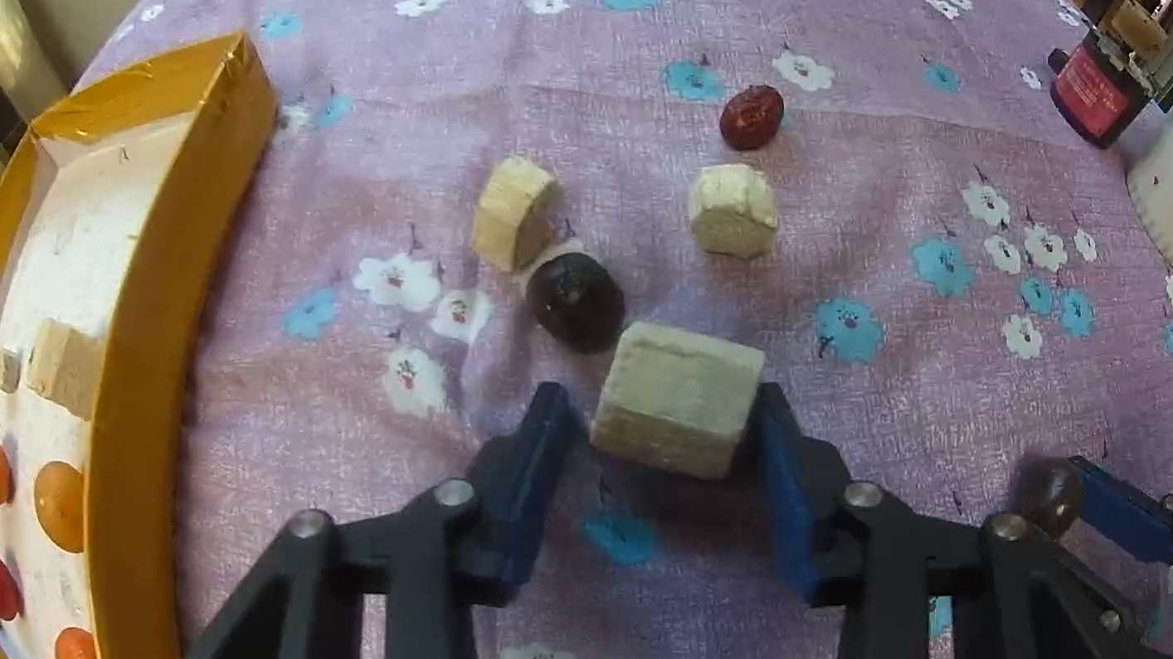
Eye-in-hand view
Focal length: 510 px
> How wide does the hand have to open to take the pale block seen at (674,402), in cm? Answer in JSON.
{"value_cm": 3.0}
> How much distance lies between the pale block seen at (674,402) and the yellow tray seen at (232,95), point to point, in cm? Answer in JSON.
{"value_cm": 18.6}
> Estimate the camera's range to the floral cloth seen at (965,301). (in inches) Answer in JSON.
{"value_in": 6.0}
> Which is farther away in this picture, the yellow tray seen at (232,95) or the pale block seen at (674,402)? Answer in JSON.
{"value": "yellow tray"}
